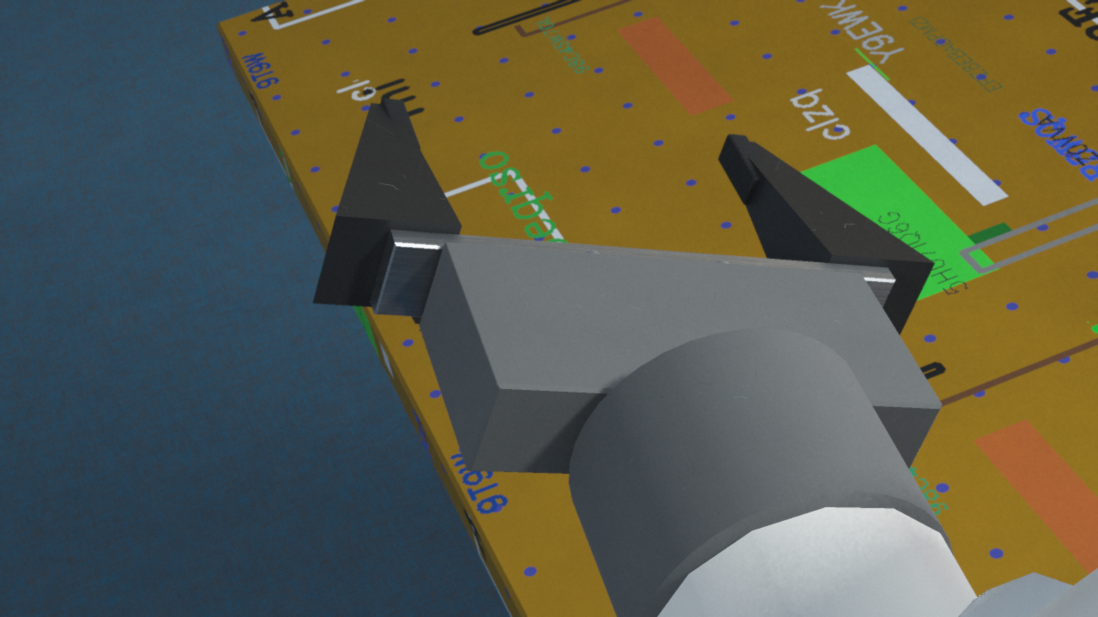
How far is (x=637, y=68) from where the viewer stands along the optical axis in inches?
43.07

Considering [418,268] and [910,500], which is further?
[418,268]

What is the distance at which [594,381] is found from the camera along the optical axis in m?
0.413

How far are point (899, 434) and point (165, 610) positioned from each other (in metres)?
1.651

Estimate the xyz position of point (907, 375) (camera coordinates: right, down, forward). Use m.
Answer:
(0.083, 0.016, 0.449)

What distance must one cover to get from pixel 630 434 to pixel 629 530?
0.069 feet

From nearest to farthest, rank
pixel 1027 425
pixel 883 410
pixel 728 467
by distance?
1. pixel 728 467
2. pixel 883 410
3. pixel 1027 425

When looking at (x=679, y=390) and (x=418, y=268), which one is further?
(x=418, y=268)

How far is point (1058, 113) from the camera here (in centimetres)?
99.8

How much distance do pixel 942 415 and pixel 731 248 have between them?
158 millimetres

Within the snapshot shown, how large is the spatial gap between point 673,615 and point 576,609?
425 millimetres

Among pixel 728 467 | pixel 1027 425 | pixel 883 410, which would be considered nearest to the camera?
pixel 728 467

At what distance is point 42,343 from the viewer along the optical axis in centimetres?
238.5

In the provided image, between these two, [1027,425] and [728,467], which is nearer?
[728,467]

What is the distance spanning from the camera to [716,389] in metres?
0.393

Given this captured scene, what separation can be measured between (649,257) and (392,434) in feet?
5.606

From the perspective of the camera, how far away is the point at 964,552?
0.781m

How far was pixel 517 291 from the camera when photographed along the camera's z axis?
0.432 metres

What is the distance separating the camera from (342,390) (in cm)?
222.5

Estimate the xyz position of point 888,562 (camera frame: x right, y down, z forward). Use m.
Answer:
(0.063, 0.047, 0.360)

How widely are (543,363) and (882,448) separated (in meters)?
0.074

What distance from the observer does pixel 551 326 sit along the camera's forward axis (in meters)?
0.425

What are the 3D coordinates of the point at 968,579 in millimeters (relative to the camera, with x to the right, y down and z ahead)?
(166, 107, 769)
